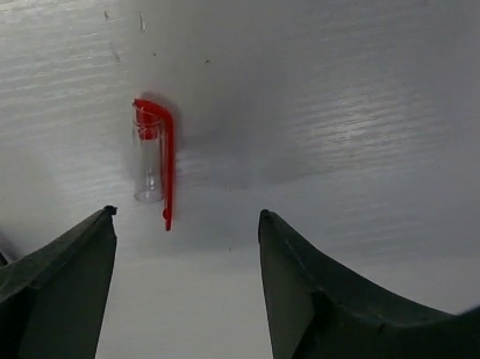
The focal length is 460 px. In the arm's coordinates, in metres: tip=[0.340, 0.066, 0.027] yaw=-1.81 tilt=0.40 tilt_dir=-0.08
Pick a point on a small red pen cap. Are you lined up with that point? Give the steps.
Small red pen cap: pixel (152, 162)
Where the gripper would land: (190, 191)
Gap right in the image ≈ -0.013 m
Gap up in the image ≈ 0.011 m
Image right, in the arm's axes = (cos(yaw), sin(yaw)) = (cos(-1.81), sin(-1.81)) = (-0.237, -0.972)
Image up, in the arm's axes = (-sin(yaw), cos(yaw)) = (0.972, -0.237)
Move = gap right × image right + gap up × image up = -0.013 × (-0.237, -0.972) + 0.011 × (0.972, -0.237) = (0.014, 0.010) m
Target = tip + move = (0.340, 0.066) + (0.014, 0.010) = (0.354, 0.076) m
Length of the move = √(0.014² + 0.010²) = 0.017 m
Lined up (within 0.02 m)? 0.017 < 0.02, so yes
